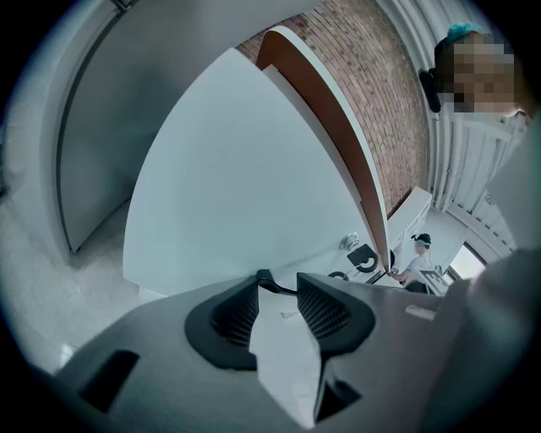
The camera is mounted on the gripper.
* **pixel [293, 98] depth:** 0.136m
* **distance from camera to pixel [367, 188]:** 0.211m
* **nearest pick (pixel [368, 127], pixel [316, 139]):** pixel [316, 139]
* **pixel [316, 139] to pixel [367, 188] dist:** 0.137m
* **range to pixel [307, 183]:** 0.204m
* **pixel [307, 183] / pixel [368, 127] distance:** 0.965m
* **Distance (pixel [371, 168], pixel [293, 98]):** 0.151m
